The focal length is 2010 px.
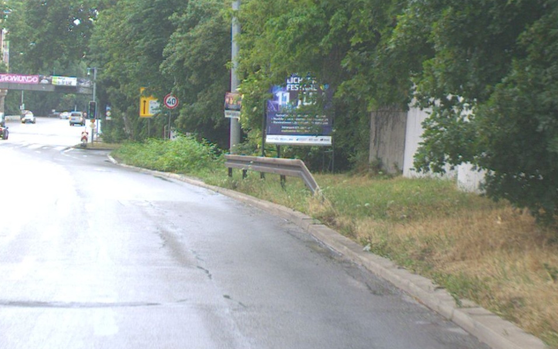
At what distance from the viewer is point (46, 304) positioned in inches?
619

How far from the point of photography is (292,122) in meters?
53.0

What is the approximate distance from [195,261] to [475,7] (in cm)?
387

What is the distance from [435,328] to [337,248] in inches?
352

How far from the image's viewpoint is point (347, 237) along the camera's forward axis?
25449mm

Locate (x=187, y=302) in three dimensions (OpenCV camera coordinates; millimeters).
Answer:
(-742, 1035, 16401)

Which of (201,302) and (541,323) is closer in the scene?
(541,323)

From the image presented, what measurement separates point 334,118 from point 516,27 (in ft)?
110

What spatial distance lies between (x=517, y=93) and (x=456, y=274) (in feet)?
5.85

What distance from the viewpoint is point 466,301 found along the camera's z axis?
627 inches

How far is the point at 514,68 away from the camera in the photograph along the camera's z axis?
19527mm

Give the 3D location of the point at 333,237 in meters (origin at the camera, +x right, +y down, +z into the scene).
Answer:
(0.72, 0.82, 26.36)

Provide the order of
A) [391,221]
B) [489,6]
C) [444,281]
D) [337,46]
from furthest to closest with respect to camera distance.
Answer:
1. [337,46]
2. [391,221]
3. [489,6]
4. [444,281]

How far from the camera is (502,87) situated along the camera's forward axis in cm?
1969

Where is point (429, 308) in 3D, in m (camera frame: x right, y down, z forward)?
(1.22, 1.08, 16.33)

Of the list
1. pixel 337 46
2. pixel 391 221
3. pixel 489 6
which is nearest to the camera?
pixel 489 6

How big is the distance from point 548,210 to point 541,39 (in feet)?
19.3

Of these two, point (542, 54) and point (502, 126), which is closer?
point (502, 126)

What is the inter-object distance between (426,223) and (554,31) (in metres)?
8.07

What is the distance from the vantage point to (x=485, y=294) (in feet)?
52.8

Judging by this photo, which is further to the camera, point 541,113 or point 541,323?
point 541,113

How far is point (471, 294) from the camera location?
16.3m

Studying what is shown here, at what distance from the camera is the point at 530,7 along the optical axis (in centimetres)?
1928
